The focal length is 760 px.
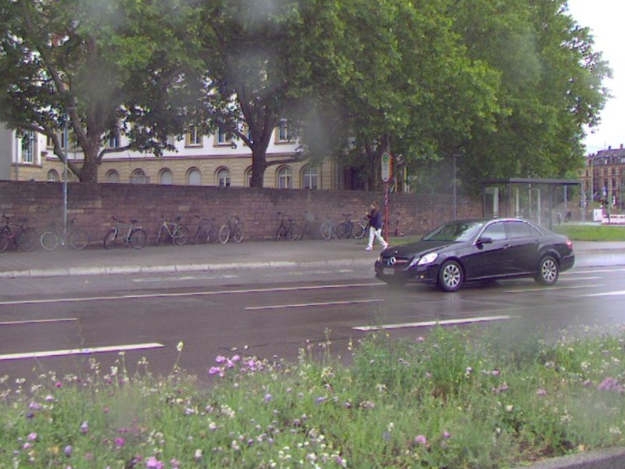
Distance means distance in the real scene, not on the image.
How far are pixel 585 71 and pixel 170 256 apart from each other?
35766 millimetres

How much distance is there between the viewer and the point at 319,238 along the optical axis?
31.1m

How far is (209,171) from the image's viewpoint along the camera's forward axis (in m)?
67.0

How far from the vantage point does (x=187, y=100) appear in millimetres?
35295

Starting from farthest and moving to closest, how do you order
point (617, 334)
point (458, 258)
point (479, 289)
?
point (458, 258) > point (479, 289) > point (617, 334)

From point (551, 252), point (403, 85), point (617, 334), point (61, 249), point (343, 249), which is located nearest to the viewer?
point (617, 334)

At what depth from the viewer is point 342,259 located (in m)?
23.7

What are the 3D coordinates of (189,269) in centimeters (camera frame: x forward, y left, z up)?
(2053, 339, -92)

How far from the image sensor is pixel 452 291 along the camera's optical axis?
16099 millimetres

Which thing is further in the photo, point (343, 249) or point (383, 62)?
point (383, 62)

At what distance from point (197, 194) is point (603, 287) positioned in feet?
56.0

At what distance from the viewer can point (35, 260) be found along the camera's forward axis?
19.0 meters

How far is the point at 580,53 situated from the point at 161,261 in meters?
38.4

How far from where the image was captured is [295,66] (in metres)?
24.4

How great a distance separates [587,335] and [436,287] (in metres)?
8.40

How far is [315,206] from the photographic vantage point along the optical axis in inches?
1404

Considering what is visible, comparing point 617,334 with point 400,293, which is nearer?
point 617,334

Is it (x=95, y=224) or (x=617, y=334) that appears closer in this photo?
(x=617, y=334)

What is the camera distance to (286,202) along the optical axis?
111 feet

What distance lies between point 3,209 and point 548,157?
1747 inches

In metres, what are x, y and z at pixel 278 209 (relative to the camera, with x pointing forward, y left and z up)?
(33.37, 1.58, 1.04)

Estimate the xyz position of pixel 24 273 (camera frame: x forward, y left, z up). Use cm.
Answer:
(1810, 715, -93)

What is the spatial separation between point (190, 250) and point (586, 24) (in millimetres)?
41417
